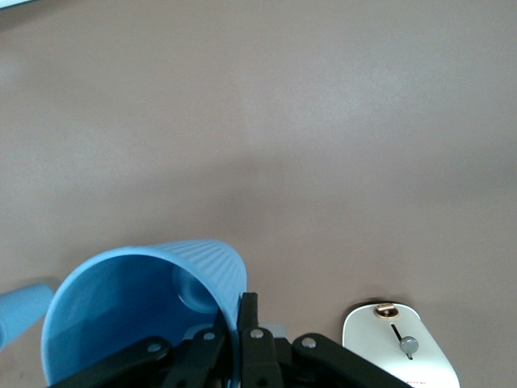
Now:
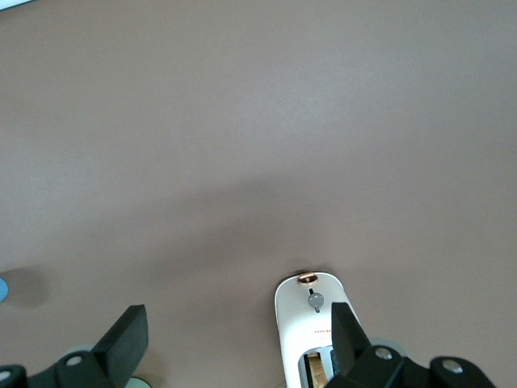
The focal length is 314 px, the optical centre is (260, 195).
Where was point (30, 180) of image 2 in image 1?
[92, 174]
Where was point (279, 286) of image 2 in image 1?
[350, 314]
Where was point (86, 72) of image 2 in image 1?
[163, 61]
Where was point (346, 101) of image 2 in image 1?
[453, 116]
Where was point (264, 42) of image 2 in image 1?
[367, 41]
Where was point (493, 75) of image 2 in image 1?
out of view
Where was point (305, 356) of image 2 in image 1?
out of view
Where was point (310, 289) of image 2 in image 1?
[392, 326]
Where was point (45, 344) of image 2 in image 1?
hidden
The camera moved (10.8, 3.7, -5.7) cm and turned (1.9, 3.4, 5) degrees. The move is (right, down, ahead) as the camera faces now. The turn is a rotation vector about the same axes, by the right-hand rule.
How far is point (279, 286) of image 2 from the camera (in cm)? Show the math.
Match in image 1: (350, 314)
Lens distortion: small
Corrected for the turn = (350, 314) rotated by (-1.9, -3.4, -5) degrees = (342, 317)
Disparity in x = 342 − 279 = 63 px
Pixels from centre = 342 − 260 = 82 px
Depth = (focal length × move right − pixels from centre × move ahead) ÷ disparity = (314 × 10.8 − 82 × (-5.7)) ÷ 63 = (3391.2 − (-467.4)) ÷ 63 = 3858.6 ÷ 63 = 61.2 cm
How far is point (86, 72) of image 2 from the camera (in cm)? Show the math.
Match in image 1: (163, 61)
Lens distortion: small
Corrected for the turn = (163, 61) rotated by (-1.9, -3.4, -5) degrees = (133, 80)
Disparity in x = 133 − 86 = 47 px
Pixels from centre = 133 − 260 = -127 px
Depth = (focal length × move right − pixels from centre × move ahead) ÷ disparity = (314 × 10.8 − (-127) × (-5.7)) ÷ 47 = (3391.2 − 723.9) ÷ 47 = 2667.3 ÷ 47 = 56.8 cm
